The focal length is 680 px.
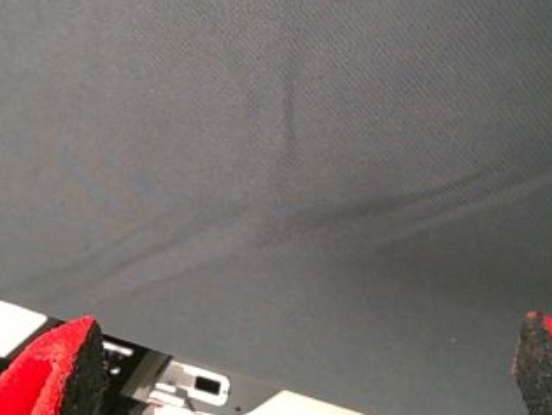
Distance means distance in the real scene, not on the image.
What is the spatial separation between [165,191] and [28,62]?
1.97 inches

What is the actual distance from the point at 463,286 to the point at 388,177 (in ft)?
0.121

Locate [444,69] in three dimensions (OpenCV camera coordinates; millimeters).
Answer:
(39, -32, 156)

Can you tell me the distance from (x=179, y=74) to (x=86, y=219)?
5.5 centimetres

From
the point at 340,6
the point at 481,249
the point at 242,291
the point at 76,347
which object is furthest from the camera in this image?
the point at 242,291

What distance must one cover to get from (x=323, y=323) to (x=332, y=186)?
4.4 centimetres

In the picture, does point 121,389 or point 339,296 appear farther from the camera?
point 121,389

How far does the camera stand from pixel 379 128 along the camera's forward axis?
6.53 inches

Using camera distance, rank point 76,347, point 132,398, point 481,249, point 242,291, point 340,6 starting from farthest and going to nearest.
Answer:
point 132,398 → point 242,291 → point 481,249 → point 340,6 → point 76,347

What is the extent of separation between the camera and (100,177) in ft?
0.617

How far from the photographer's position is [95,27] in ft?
0.549

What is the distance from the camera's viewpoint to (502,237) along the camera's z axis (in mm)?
173

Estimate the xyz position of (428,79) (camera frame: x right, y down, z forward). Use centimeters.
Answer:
(3.5, -3.0, 15.8)

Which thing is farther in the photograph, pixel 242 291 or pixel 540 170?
pixel 242 291

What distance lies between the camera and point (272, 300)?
0.644ft

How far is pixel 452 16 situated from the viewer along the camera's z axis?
0.494 feet

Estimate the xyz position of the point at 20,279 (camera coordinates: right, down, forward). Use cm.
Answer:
(-8.1, 2.3, 21.1)

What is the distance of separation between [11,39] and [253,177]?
2.89 inches

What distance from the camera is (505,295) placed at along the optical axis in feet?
0.591

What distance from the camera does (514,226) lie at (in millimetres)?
171

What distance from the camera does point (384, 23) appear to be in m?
0.154

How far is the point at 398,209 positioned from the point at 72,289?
103mm

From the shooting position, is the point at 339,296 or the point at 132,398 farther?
the point at 132,398
